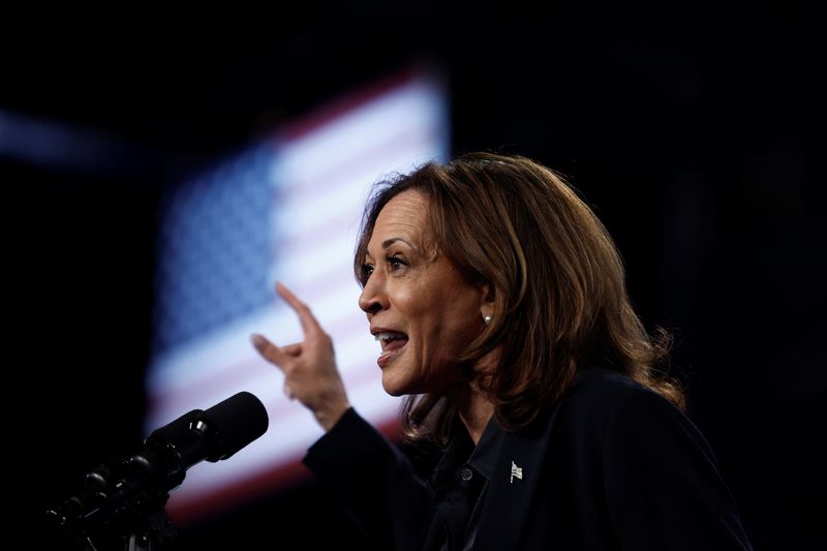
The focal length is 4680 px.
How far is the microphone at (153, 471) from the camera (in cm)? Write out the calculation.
Edge pixels: (68, 543), (268, 416)
Actual span across the view: about 20.4 cm
Span in the image = sqrt((268 - 68)^2 + (543 - 416)^2) = 237 px
Depth = focal length * actual span / span in the image = 4680 * 20.4 / 237 = 402.8 cm
